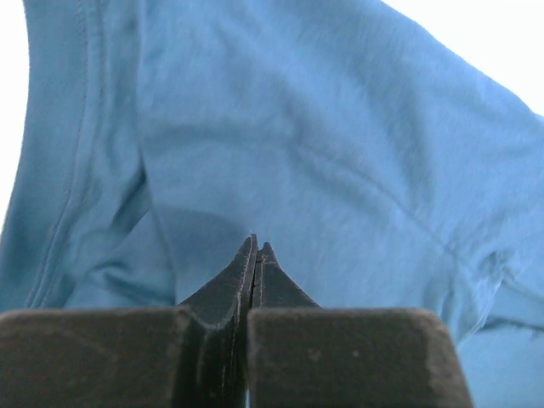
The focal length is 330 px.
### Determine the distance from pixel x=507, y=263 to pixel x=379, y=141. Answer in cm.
13.8 cm

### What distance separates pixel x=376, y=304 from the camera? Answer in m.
0.205 m

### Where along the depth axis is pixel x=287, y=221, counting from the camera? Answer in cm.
17.7 cm

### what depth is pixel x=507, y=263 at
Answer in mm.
227 mm

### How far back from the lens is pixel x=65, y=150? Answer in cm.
13.9 cm

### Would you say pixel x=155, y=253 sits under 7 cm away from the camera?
No

